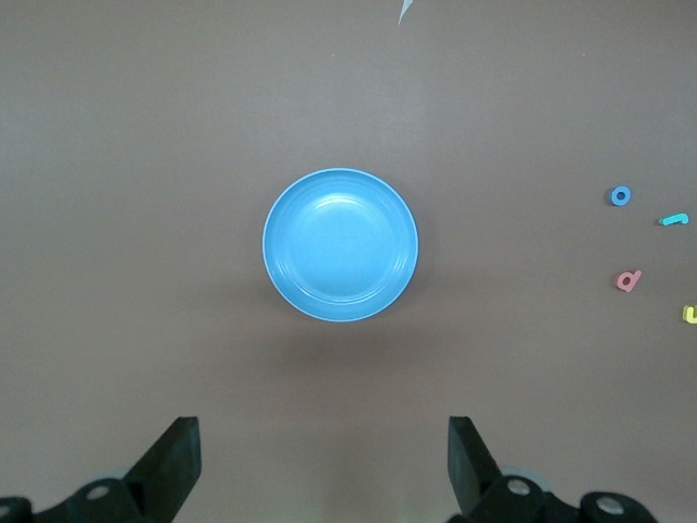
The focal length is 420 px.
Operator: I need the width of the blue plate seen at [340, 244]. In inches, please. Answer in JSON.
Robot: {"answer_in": 7.8}
